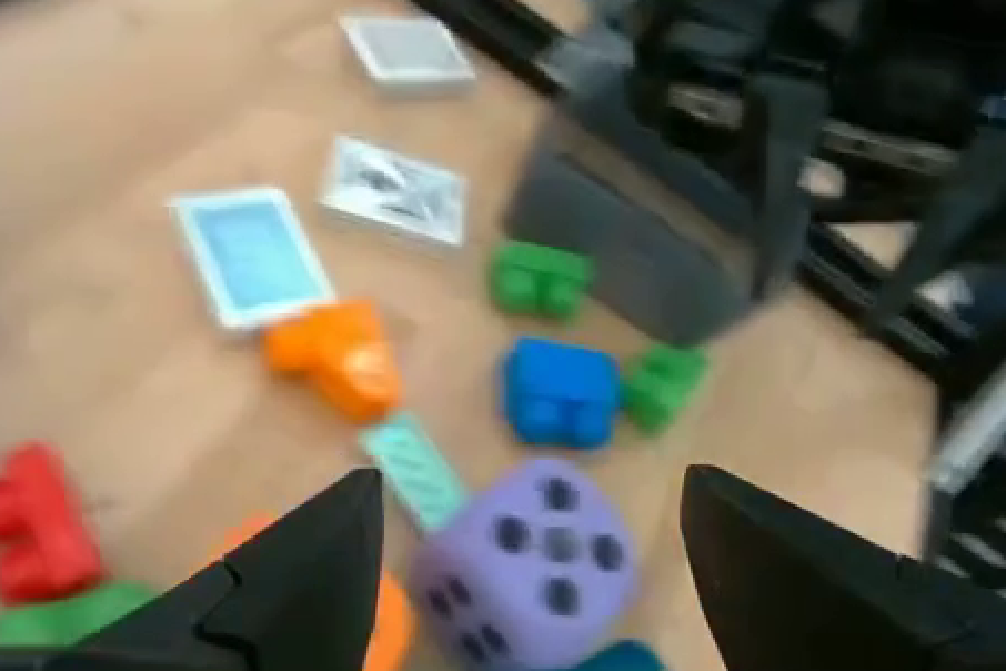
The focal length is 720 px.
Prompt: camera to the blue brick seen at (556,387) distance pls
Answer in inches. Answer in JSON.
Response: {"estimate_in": 17.0}

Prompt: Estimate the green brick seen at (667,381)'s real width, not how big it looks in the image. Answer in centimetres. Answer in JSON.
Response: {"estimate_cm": 4.8}

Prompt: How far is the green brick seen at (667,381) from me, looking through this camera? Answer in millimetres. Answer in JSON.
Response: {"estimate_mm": 467}

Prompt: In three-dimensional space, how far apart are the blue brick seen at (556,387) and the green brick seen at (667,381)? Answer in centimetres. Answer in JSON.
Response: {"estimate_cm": 8.4}

